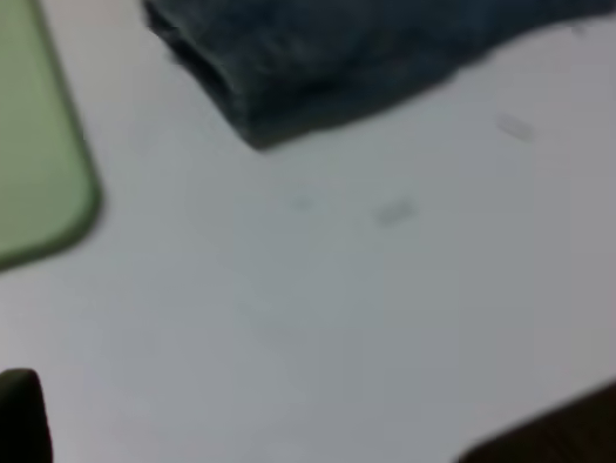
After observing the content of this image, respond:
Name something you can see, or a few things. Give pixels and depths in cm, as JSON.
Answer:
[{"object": "shorts", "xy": [367, 22], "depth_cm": 44.7}]

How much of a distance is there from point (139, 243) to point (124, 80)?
125 mm

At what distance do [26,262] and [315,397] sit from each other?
0.172 meters

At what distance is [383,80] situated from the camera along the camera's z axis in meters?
0.451

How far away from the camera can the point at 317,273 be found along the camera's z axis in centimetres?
40.7

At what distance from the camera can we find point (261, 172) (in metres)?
0.440

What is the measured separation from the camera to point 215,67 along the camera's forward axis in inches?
16.00

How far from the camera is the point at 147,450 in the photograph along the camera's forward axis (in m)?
0.344

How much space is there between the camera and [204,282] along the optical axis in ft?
1.299

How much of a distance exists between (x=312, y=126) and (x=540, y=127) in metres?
0.153

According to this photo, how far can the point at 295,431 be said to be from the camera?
0.357 meters

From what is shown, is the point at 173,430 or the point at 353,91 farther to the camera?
the point at 353,91

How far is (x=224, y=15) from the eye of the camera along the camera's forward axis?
41.8 centimetres

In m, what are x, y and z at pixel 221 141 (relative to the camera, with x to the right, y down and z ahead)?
(-0.055, -0.057, 0.450)

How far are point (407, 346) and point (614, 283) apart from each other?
132 mm

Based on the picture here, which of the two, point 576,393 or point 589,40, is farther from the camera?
point 589,40

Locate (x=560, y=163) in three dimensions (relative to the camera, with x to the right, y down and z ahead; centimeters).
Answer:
(16.2, -4.3, 45.9)

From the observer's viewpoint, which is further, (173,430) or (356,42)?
(356,42)
